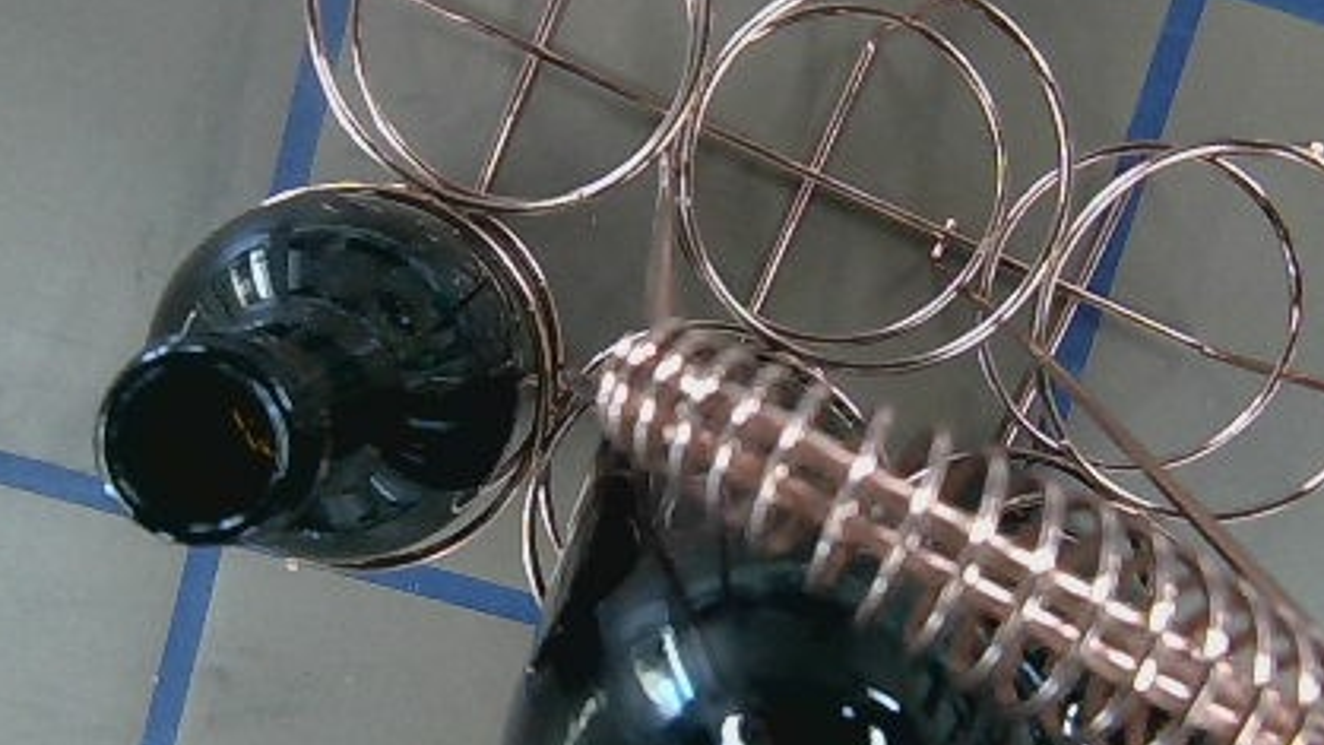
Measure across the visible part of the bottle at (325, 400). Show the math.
True size: about 7.1 cm
Endpoints: (303, 556), (357, 189)
Size in the image = sqrt((357 - 303)^2 + (556 - 189)^2) = 371 px
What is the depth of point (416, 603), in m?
0.452
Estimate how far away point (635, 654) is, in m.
0.182
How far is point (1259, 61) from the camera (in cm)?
42.6
